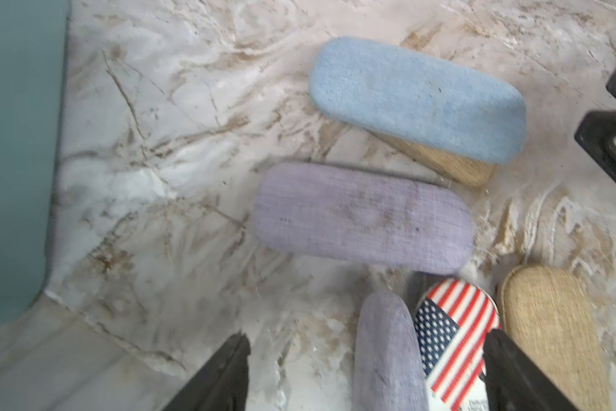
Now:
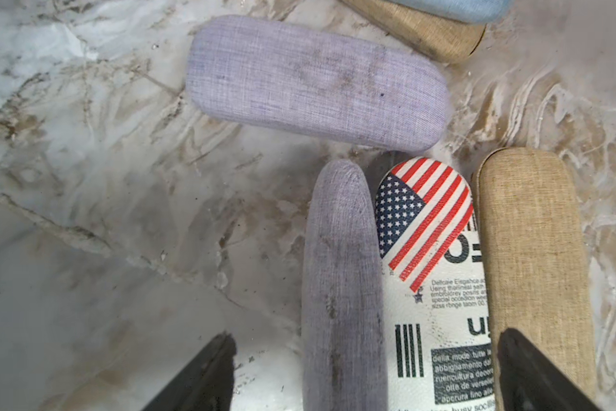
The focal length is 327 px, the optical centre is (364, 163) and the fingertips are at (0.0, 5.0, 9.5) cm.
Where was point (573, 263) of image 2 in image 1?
[594, 380]
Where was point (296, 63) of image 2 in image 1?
[345, 205]
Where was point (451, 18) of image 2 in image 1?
[471, 158]
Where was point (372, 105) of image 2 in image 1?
[409, 239]
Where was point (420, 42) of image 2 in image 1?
[445, 173]
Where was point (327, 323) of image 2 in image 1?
out of view
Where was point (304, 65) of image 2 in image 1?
[352, 207]
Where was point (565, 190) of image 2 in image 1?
[581, 308]
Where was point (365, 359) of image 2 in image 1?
out of view
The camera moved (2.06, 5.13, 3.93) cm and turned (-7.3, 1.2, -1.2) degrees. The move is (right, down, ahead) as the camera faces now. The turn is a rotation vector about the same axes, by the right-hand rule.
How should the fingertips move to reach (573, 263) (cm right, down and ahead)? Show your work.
Match in image 1: (594, 380)
Lens distortion: small, but non-square pixels can throw off triangulation
Depth by eye ≈ 18.6 cm
Right of the camera ≈ 11.9 cm
Down from the camera ≈ 5.3 cm
From the fingertips = (right, down, depth) − fingertips = (11.9, 5.3, 18.6) − (0.0, 5.0, 9.5) = (11.9, 0.3, 9.1) cm
Between the fingers? no
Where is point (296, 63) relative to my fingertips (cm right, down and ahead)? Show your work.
Match in image 1: (345, 205)
Lens distortion: small, but non-square pixels can throw off triangulation
Depth by eye ≈ 18.6 cm
Right of the camera ≈ -3.9 cm
Down from the camera ≈ -5.3 cm
From the fingertips = (right, down, depth) − fingertips = (-3.9, -5.3, 18.6) − (0.0, 5.0, 9.5) = (-3.9, -10.3, 9.1) cm
Between the fingers? no
